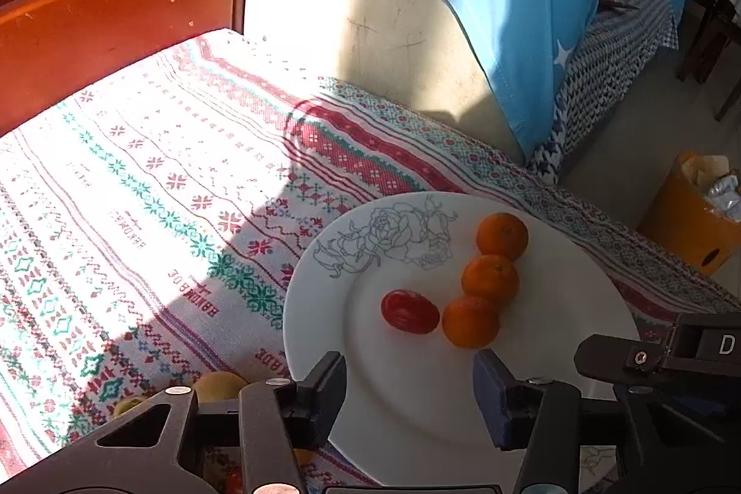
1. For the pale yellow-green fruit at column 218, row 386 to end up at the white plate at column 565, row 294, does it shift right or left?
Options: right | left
right
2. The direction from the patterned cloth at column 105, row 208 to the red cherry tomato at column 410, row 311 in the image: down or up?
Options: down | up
down
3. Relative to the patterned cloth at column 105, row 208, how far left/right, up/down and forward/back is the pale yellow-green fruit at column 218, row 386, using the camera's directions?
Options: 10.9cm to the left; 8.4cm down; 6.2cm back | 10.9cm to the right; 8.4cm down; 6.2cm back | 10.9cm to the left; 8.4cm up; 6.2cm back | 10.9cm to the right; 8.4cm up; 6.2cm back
10.9cm to the right; 8.4cm down; 6.2cm back
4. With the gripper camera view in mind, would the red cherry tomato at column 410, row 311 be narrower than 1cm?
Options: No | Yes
No
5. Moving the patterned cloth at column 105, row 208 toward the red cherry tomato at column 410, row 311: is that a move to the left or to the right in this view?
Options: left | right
right
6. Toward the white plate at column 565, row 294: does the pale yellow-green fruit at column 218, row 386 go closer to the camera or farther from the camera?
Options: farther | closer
farther
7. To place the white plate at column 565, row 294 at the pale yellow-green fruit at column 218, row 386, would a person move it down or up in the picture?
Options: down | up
down
